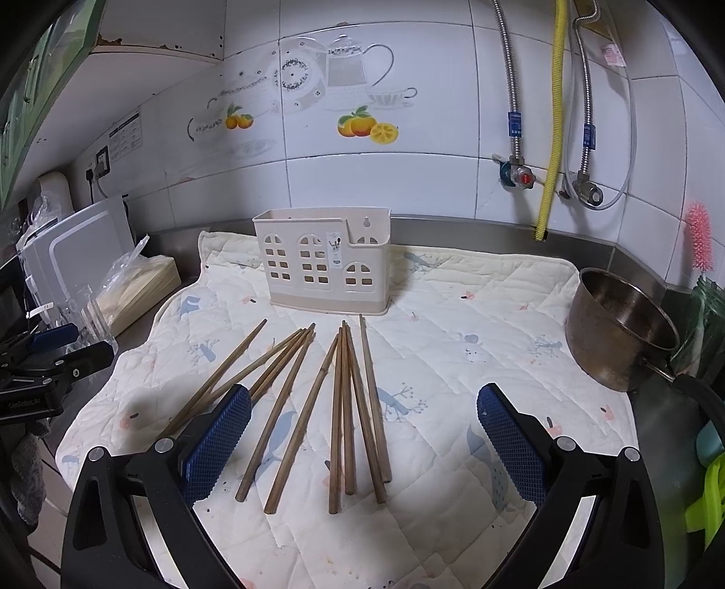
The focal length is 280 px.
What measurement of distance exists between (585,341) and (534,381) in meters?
0.089

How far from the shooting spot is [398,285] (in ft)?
1.532

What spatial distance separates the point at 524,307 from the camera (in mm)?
403

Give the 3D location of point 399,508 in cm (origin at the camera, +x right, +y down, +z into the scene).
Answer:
(2.9, 15.7, 17.7)

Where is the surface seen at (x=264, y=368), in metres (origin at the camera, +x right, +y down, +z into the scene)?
(-0.120, 0.074, 0.323)

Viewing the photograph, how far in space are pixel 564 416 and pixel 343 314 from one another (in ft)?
1.067

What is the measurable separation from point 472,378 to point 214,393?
29.9 cm

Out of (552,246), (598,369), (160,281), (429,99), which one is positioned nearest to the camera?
(598,369)

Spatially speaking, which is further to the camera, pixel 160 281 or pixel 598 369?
pixel 160 281

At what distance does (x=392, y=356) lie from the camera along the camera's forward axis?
1.087 feet

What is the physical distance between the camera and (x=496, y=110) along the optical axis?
1.070 ft

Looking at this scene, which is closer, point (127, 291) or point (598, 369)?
point (598, 369)

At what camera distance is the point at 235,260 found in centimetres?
51.1

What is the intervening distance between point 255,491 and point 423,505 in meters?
0.140

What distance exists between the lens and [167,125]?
1.349 feet

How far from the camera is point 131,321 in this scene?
1.379ft

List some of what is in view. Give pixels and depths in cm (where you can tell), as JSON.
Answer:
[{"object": "cream quilted mat", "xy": [476, 363], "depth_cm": 31.2}, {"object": "chopsticks", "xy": [345, 408], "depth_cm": 26.5}, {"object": "metal saucepan", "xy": [621, 326]}]

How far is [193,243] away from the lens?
537mm
